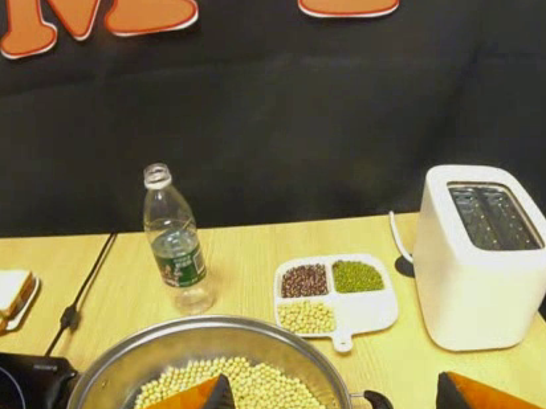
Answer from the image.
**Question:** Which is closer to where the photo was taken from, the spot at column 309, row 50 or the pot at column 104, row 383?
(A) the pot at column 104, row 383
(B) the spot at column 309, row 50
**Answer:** (A) the pot at column 104, row 383

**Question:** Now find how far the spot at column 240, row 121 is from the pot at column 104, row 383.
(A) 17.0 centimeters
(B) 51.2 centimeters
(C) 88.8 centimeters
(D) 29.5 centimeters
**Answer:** (B) 51.2 centimeters

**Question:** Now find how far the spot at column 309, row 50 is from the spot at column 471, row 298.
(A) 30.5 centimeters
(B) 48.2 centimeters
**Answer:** (B) 48.2 centimeters

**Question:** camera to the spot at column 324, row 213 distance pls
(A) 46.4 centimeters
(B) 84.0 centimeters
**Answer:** (B) 84.0 centimeters

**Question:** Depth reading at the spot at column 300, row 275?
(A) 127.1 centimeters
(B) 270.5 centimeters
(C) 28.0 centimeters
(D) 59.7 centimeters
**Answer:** (D) 59.7 centimeters

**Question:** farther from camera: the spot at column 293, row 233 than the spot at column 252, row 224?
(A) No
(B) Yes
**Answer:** (A) No

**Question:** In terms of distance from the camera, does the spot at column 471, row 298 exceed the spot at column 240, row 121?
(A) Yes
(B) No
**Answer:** (B) No

